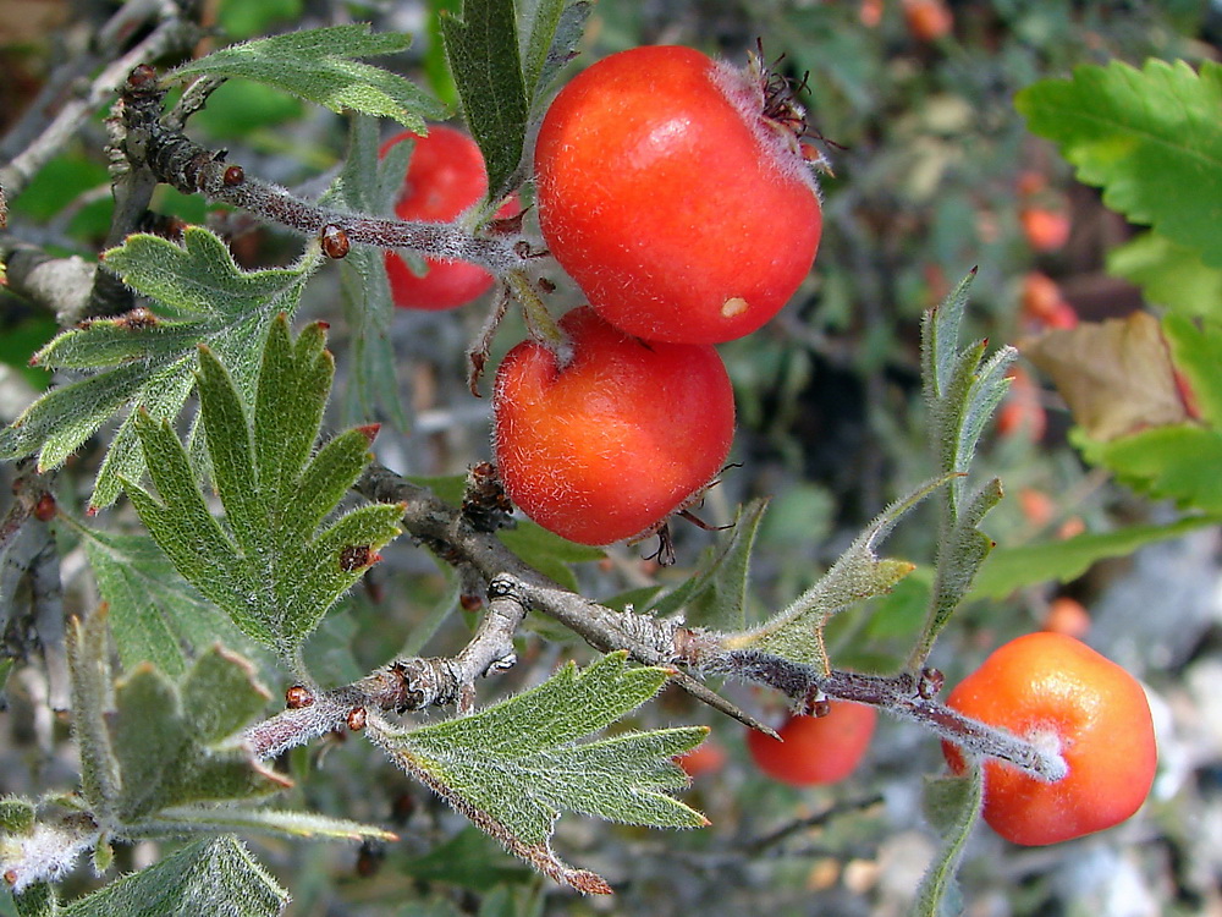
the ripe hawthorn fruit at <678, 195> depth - 8 centimeters
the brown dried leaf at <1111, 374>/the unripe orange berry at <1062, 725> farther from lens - The brown dried leaf
